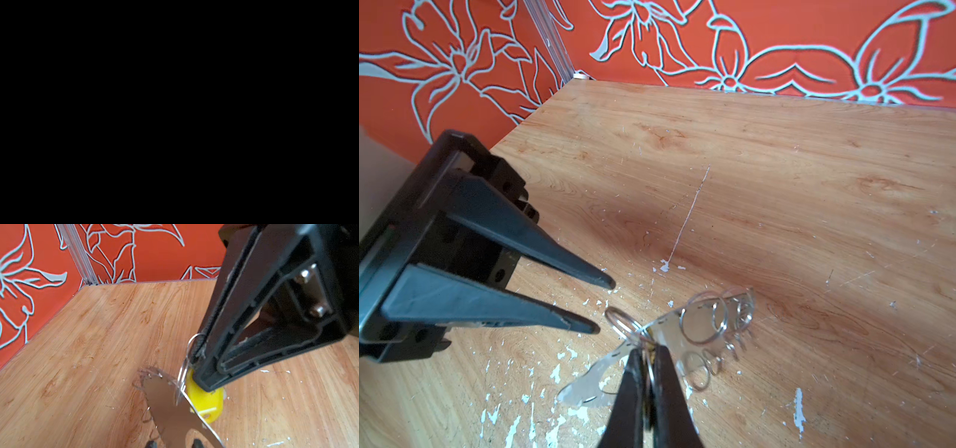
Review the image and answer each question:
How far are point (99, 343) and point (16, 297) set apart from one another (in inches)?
10.14

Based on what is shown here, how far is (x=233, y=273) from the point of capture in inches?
4.06

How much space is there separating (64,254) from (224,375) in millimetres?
696

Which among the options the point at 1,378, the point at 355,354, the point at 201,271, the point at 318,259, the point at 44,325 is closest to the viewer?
the point at 318,259

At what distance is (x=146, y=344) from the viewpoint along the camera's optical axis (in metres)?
0.410

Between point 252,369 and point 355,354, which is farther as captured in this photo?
point 355,354

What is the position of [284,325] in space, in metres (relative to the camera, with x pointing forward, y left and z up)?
(0.117, -0.060, 0.006)

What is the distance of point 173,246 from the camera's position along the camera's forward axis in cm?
60.9

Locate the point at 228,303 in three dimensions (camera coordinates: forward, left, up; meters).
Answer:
(0.098, -0.024, 0.015)

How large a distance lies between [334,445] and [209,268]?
51.4 cm

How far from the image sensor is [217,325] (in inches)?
3.96

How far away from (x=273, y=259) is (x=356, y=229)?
3.4cm

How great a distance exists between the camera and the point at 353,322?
0.100m

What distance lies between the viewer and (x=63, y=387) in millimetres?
358

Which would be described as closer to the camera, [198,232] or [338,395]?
[338,395]

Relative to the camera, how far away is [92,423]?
11.76 inches

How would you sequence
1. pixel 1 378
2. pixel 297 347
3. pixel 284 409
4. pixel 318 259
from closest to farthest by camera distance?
pixel 318 259 < pixel 297 347 < pixel 284 409 < pixel 1 378

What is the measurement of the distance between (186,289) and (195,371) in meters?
0.459

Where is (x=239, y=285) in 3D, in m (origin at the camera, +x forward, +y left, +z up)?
(0.095, -0.028, 0.022)

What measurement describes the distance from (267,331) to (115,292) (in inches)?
21.40

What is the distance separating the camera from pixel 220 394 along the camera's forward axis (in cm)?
12.1

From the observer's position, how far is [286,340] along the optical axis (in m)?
0.111

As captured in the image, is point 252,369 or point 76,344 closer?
point 252,369
